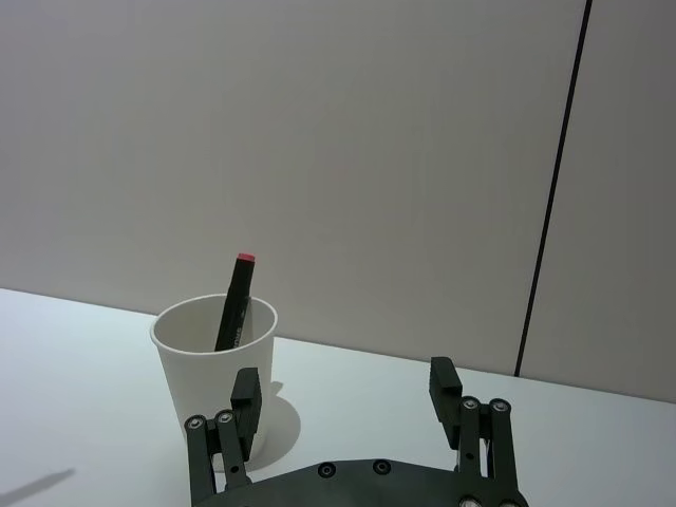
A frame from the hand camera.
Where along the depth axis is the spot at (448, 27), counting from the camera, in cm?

33.4

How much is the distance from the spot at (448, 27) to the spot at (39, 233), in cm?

54.6

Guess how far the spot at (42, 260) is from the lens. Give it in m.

0.557

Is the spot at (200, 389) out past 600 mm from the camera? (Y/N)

N

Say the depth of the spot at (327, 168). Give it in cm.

40.5

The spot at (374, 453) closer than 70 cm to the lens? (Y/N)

Y

